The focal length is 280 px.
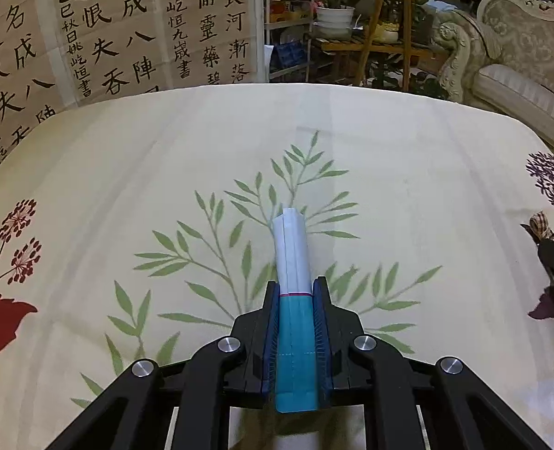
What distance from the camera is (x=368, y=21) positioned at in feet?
2.74

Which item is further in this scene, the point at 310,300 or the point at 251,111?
the point at 251,111

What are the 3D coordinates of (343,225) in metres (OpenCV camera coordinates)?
(0.040, 0.000, 0.168)

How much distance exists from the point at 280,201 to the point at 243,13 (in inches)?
33.19

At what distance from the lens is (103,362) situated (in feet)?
0.37

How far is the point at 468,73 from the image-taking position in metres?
1.08

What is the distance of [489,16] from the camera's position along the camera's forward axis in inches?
44.99

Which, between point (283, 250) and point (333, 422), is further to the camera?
point (283, 250)

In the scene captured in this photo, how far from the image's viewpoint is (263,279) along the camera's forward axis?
0.15 m

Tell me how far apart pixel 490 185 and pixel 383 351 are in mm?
206

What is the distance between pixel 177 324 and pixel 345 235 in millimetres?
106

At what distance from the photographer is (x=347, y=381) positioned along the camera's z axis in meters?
0.06

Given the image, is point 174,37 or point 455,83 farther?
point 455,83

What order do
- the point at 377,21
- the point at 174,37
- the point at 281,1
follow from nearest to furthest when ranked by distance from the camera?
the point at 174,37 < the point at 377,21 < the point at 281,1

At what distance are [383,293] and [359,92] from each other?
0.802ft

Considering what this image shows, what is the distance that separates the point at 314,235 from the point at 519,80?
161.3 centimetres

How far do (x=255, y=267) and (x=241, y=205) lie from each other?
4.8cm

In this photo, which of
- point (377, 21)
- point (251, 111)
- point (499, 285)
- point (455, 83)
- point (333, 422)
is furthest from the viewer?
point (455, 83)

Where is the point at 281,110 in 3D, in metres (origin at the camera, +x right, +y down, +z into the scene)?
(0.004, -0.113, 0.263)

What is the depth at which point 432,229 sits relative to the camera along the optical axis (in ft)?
0.54

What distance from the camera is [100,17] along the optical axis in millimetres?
458

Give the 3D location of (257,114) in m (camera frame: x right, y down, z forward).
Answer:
(-0.019, -0.106, 0.258)

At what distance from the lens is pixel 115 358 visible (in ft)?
0.38
